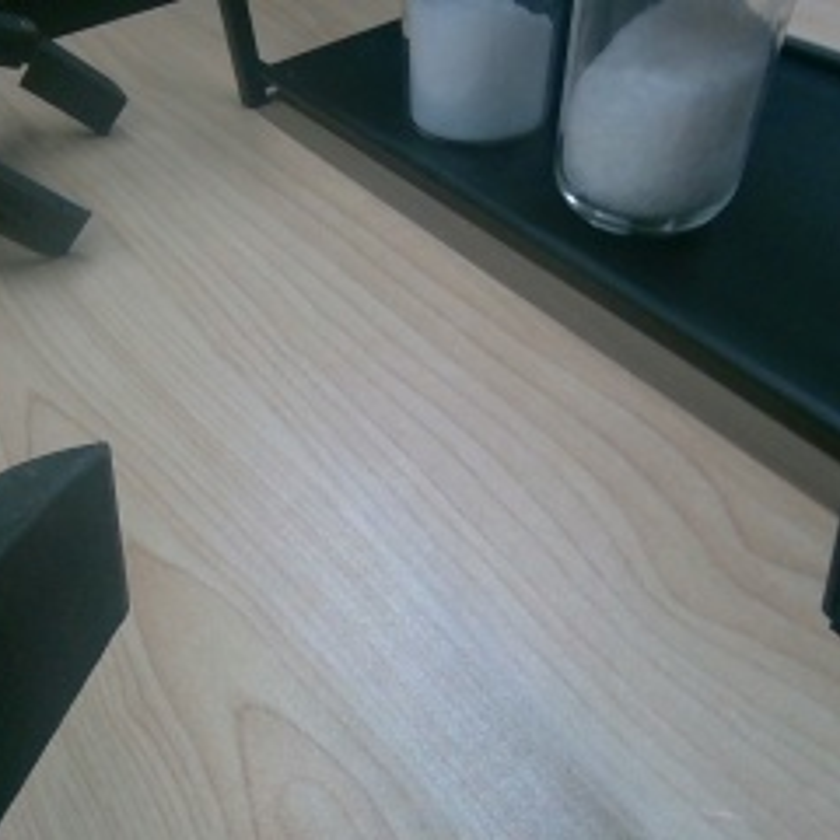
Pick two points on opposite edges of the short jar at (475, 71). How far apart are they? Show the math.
Real size ≈ 5.3 cm
Endpoints: (407, 71), (551, 71)
Apparent size = 551 − 407 = 144 px
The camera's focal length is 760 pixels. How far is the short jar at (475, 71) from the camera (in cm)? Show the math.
Depth = focal length × real size ÷ apparent size = 760 × 5.3 ÷ 144 = 28.0 cm
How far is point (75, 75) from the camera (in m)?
0.32
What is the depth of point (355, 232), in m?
0.28
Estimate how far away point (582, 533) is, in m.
0.18
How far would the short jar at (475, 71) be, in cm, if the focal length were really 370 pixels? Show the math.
Depth = focal length × real size ÷ apparent size = 370 × 5.3 ÷ 144 = 13.6 cm
